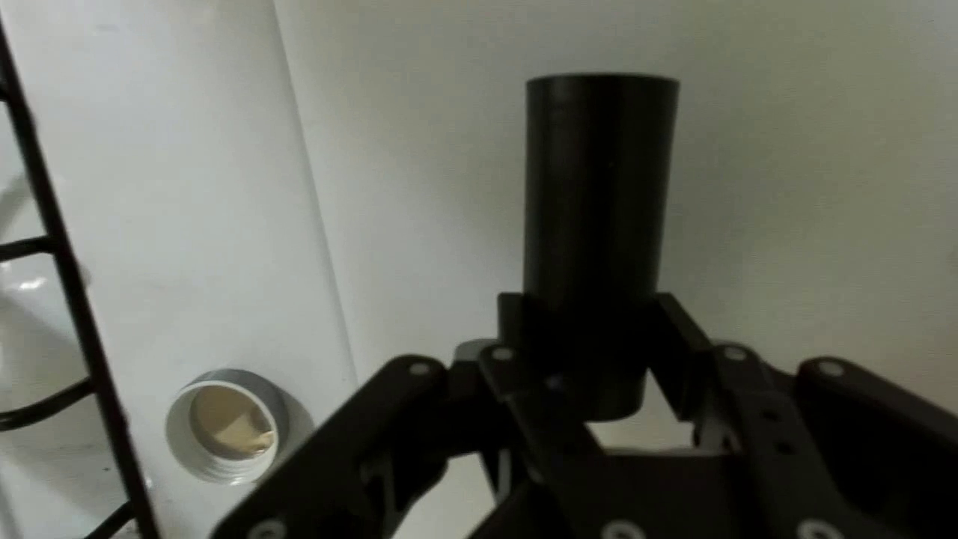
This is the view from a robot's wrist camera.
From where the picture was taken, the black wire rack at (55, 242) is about 21 centimetres away.
